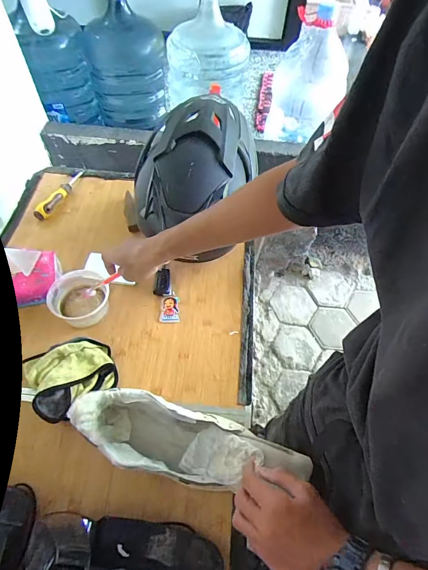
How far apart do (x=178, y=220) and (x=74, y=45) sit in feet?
3.005

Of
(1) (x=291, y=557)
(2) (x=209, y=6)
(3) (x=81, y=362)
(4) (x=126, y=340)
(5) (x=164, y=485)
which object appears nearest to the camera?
(1) (x=291, y=557)

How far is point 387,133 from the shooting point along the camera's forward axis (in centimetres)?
25.1

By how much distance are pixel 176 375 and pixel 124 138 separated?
2.816 ft

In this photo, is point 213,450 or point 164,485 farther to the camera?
point 164,485

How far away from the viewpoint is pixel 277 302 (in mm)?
1561

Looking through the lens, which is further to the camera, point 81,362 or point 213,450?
point 81,362

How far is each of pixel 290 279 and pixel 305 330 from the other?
10.74 inches

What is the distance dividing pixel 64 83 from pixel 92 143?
0.836ft

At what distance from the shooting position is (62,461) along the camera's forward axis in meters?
0.572

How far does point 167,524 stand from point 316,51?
126.1 centimetres

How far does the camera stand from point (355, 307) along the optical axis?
1.541m

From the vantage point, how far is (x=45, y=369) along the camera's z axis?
23.60 inches

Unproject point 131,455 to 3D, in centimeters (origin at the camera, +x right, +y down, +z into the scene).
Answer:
(-11.9, 24.7, 48.5)

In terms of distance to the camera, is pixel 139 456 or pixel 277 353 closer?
pixel 139 456

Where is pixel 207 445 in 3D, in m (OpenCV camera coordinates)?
(-0.011, 0.246, 0.514)

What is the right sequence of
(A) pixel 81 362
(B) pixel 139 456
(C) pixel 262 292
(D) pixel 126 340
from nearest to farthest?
(B) pixel 139 456
(A) pixel 81 362
(D) pixel 126 340
(C) pixel 262 292

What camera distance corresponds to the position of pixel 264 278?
1617mm

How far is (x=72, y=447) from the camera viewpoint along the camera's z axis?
587 mm

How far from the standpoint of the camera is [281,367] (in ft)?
4.531

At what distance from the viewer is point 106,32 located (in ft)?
3.416

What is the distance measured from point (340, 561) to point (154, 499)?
12.49 inches

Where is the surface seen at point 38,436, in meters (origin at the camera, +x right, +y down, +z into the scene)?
(-0.305, 0.263, 0.583)
